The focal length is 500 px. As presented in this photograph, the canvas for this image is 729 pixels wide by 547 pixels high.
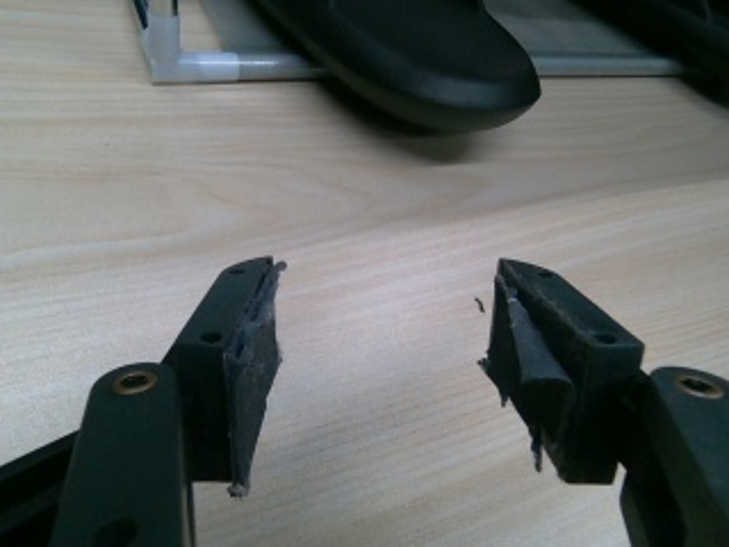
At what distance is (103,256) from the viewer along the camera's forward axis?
14.0 centimetres

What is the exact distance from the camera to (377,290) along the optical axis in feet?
0.52

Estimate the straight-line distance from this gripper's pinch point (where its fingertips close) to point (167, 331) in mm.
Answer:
61

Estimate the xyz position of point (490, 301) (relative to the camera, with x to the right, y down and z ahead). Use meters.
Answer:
(0.043, 0.010, 0.170)

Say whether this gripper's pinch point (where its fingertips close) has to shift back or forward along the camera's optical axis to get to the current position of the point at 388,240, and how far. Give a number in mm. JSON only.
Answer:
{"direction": "forward", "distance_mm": 62}

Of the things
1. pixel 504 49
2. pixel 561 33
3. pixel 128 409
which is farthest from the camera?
pixel 561 33

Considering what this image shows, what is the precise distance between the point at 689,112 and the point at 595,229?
0.584ft

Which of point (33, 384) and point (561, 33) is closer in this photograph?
point (33, 384)

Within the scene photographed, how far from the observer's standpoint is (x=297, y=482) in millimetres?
115

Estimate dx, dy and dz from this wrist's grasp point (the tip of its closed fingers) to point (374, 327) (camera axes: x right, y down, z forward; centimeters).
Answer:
(-0.2, 0.9, 3.6)

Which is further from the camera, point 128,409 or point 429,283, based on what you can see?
point 429,283

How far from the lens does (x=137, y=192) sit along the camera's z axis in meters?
0.16

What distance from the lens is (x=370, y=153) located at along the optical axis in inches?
8.08

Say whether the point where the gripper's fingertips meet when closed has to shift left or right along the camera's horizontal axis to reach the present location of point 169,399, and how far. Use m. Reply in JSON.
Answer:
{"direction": "left", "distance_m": 0.030}

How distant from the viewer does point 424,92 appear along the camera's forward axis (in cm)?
18.3

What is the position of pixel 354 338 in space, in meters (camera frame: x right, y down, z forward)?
(-0.003, 0.019, 0.145)

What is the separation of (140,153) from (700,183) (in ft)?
0.90

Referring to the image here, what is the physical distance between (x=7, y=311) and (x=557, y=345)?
0.423ft

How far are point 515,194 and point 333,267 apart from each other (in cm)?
9.7

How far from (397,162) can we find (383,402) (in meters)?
0.11

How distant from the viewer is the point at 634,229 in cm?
22.1

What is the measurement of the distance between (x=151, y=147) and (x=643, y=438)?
170mm

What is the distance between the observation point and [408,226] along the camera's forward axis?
0.600 ft

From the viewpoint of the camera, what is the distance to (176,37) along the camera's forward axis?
191mm

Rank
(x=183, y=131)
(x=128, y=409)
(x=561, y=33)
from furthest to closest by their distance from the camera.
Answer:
(x=561, y=33)
(x=183, y=131)
(x=128, y=409)

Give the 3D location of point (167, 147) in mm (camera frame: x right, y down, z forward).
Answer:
(-71, -46, 176)
